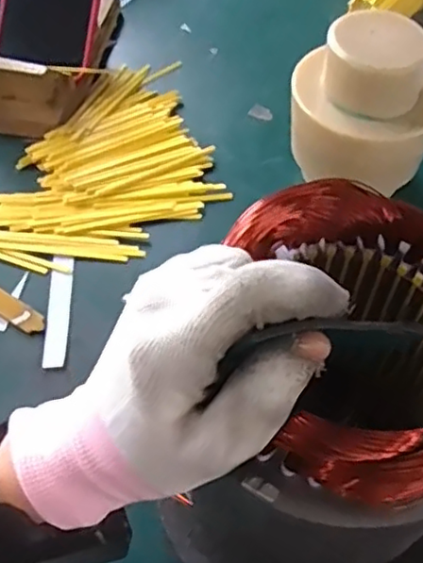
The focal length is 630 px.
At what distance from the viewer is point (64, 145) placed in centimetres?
53.0

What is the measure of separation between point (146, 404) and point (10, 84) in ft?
1.308

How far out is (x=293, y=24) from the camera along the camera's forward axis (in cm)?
65.0

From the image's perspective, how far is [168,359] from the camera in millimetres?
194

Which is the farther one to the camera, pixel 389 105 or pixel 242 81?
pixel 242 81

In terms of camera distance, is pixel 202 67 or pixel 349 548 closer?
pixel 349 548

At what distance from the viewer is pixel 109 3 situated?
0.644 meters

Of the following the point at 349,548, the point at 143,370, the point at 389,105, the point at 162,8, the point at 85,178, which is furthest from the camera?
the point at 162,8

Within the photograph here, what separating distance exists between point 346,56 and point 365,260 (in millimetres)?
196

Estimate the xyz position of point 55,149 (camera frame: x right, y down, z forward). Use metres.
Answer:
(-0.123, -0.104, 0.528)

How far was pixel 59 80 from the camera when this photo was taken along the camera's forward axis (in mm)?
535

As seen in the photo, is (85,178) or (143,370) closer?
(143,370)

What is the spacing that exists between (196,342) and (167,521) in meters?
0.200

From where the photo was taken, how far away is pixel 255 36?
0.643 metres

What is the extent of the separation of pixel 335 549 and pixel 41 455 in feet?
0.597

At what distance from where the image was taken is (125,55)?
25.15 inches

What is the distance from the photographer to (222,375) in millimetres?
206

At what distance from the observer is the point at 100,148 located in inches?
20.92

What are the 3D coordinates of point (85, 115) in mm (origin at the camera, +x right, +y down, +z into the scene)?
(-104, -138, 555)

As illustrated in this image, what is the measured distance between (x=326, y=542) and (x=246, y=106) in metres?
0.396

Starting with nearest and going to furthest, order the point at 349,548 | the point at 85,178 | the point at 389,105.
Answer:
the point at 349,548 < the point at 389,105 < the point at 85,178

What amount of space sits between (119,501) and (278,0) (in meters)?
0.587

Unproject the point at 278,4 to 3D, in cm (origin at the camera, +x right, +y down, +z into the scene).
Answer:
(7.2, -28.6, 67.3)
